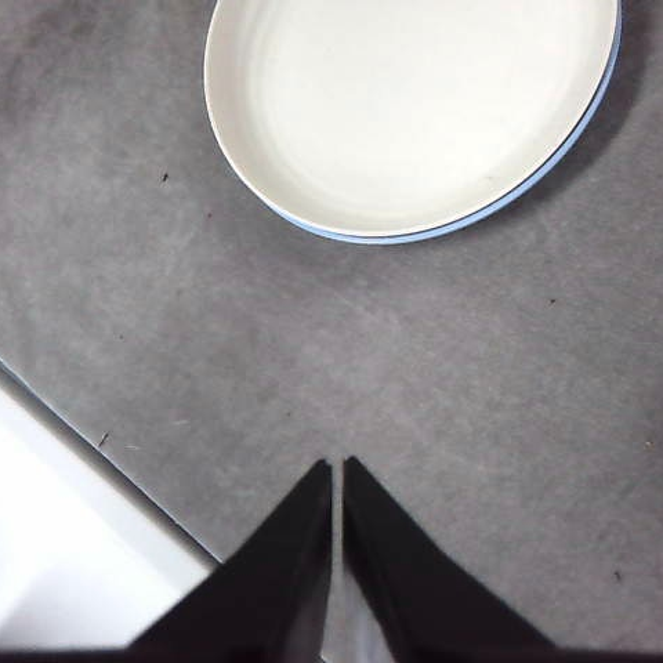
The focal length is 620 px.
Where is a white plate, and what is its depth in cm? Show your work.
Location: (383, 120)
Opposite edges: (212, 121), (586, 121)
Size in the image = 586 − 212 = 374 px
Physical size ≈ 19.0 cm
Depth = focal length × physical size ÷ size in the image = 620 × 19.0 ÷ 374 = 31.5 cm
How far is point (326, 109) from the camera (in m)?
0.339
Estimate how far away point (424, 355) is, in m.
0.297
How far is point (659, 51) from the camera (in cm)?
28.7
